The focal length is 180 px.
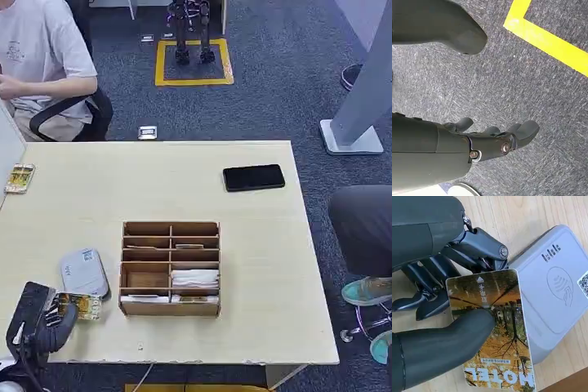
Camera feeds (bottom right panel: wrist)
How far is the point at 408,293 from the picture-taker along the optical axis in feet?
0.538

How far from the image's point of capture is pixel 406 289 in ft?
0.538

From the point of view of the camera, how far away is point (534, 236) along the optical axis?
20.1 cm

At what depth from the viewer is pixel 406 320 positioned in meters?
0.162

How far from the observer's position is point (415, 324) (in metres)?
0.164

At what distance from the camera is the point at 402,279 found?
0.163m
